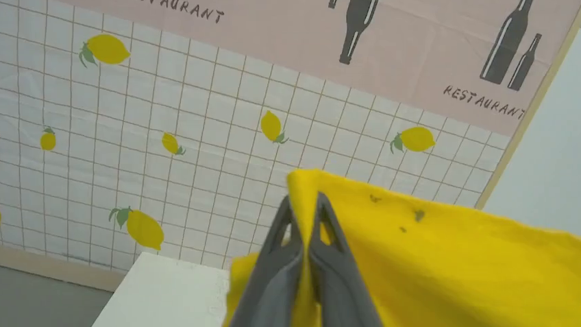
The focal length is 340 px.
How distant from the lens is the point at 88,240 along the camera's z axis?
731 millimetres

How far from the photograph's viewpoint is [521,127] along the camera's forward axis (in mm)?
653

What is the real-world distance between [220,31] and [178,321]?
52.7 centimetres

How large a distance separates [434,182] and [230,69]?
463 mm

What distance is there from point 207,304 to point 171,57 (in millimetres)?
477

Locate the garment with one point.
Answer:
[505, 301]

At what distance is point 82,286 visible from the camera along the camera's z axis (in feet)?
2.550

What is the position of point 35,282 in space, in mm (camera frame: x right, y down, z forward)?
(-595, 276, 750)

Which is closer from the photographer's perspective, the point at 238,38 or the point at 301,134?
the point at 238,38

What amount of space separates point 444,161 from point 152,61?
58.7 centimetres

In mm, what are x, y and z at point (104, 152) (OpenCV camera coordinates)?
(-365, -22, 655)

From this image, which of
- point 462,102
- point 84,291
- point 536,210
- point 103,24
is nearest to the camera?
point 103,24

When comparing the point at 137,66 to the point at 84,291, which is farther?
the point at 84,291

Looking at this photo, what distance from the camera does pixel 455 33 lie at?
590 millimetres

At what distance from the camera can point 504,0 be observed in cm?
57.2

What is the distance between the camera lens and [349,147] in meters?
0.661

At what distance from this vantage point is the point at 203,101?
0.622m

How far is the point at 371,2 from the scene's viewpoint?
0.571 m
